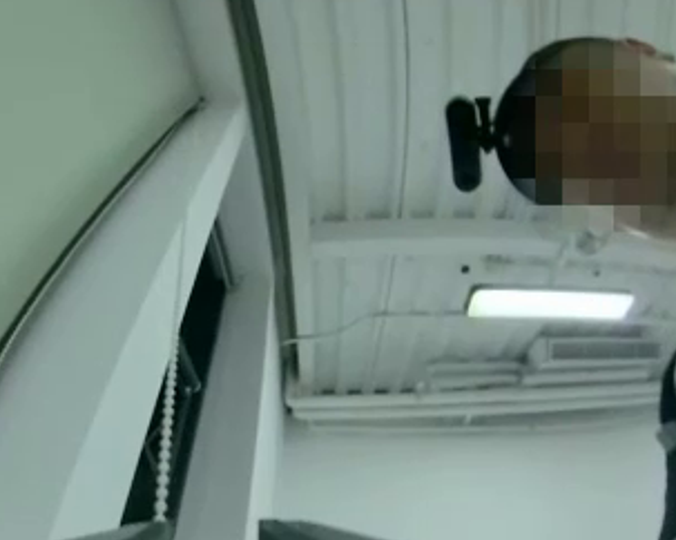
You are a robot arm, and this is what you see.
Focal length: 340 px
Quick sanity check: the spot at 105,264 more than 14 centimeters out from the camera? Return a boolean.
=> True
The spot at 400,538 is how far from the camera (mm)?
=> 1838 millimeters.
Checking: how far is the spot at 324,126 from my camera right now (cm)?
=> 150.2 centimeters.
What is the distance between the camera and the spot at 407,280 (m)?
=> 2.048 meters.
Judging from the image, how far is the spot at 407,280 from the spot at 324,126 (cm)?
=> 96.5 centimeters.
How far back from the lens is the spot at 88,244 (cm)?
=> 37.9 centimeters.
